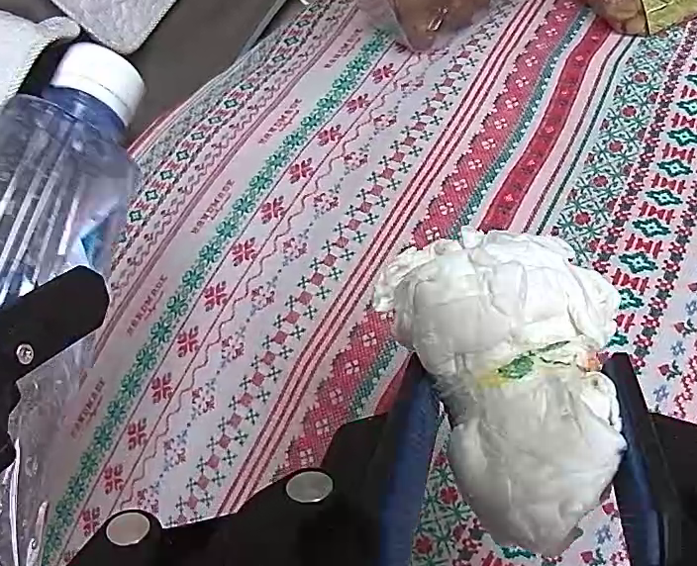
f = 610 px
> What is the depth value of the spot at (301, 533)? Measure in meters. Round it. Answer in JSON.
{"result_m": 0.08}
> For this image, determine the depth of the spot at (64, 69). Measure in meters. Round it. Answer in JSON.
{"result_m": 0.18}
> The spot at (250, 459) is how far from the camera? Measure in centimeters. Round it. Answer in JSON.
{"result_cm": 27}
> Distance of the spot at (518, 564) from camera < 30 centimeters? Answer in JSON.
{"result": true}
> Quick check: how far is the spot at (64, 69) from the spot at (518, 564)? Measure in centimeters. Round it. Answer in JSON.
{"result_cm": 23}
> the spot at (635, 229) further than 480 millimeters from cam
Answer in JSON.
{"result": false}
